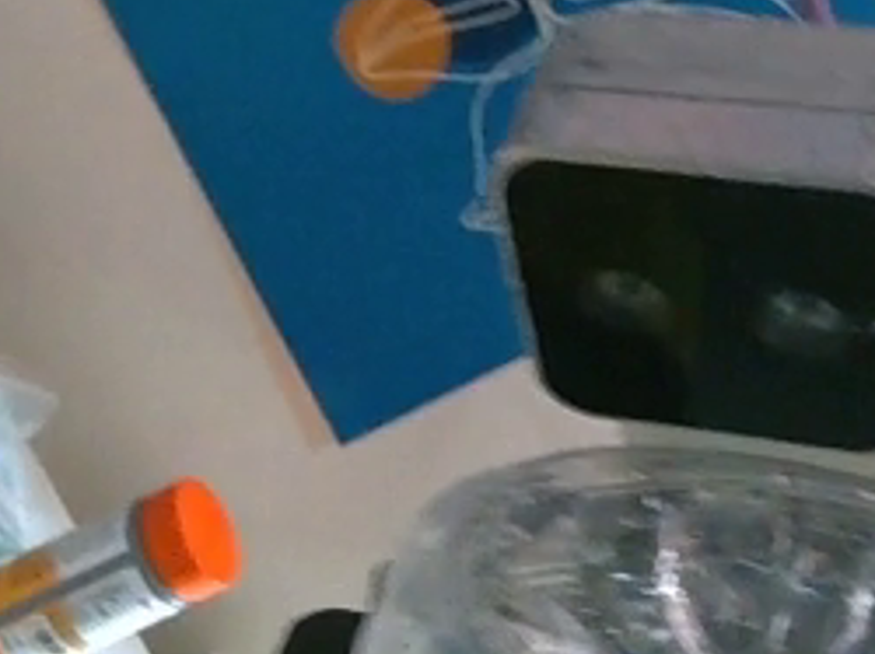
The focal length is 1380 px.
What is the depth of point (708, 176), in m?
0.12
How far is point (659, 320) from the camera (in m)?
0.14
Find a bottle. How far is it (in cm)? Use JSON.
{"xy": [75, 596], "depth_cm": 59.1}
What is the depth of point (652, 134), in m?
0.13
